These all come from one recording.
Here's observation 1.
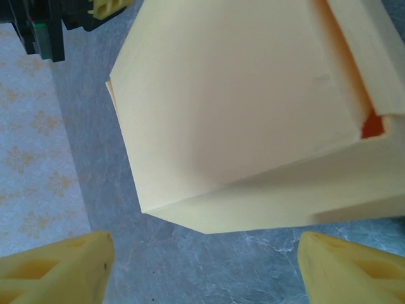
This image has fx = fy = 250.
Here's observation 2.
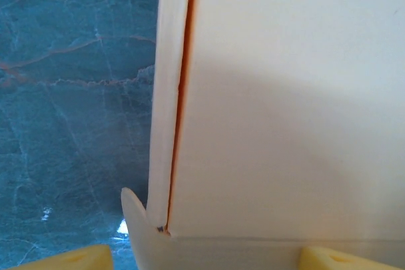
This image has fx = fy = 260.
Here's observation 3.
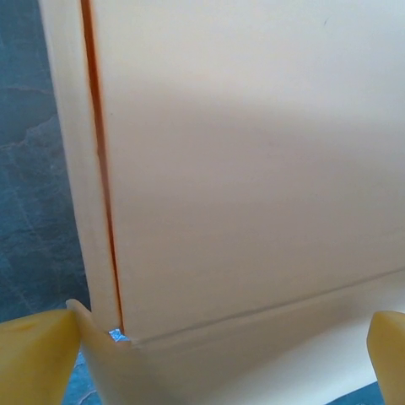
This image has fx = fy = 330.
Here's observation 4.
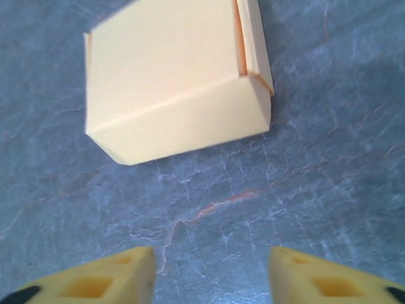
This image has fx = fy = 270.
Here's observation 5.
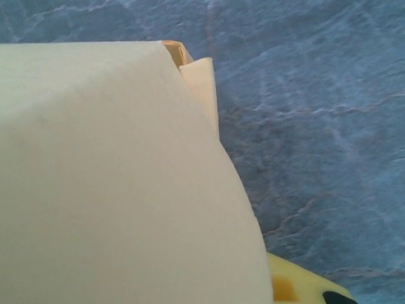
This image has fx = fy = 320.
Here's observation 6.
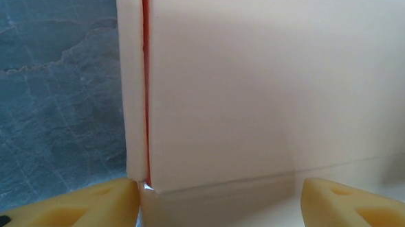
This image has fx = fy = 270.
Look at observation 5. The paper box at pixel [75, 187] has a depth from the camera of two inches.
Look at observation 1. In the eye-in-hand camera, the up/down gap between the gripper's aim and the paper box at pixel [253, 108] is two inches up.
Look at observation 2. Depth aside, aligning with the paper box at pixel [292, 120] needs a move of one inch right and two inches up.
